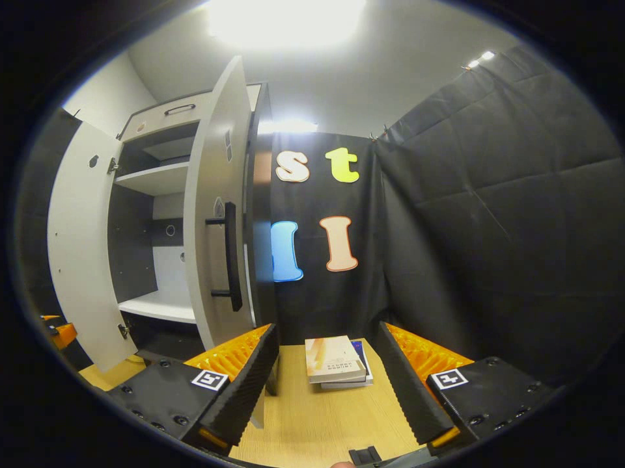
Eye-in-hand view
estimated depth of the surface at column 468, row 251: 58.1 centimetres
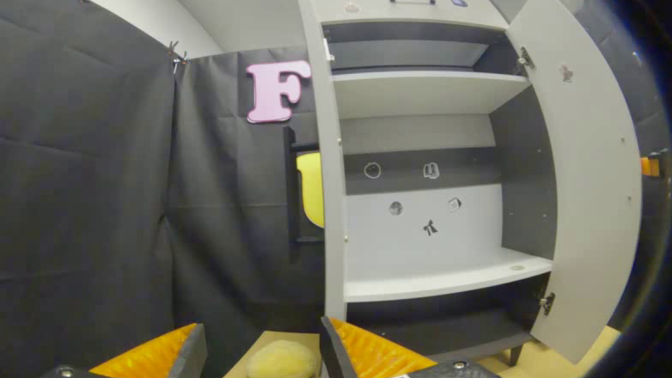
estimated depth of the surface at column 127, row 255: 71.3 centimetres
